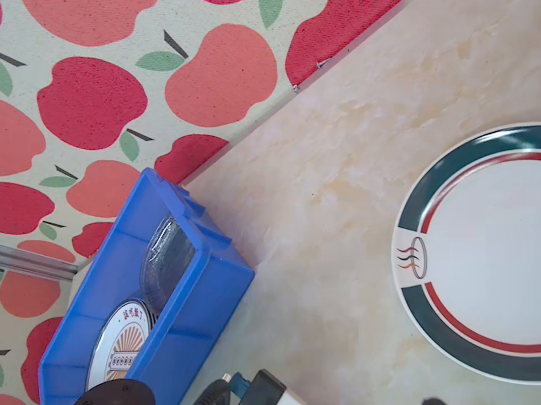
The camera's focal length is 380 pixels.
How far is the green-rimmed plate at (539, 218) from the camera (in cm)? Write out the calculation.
Real size: about 17.7 cm
Edges: (539, 123), (539, 383)
Size in pixels = 383 - 123 = 260 px
Depth = focal length * real size / size in pixels = 380 * 17.7 / 260 = 25.9 cm
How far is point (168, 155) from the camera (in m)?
0.686
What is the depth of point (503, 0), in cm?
36.6
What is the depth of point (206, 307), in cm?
45.2
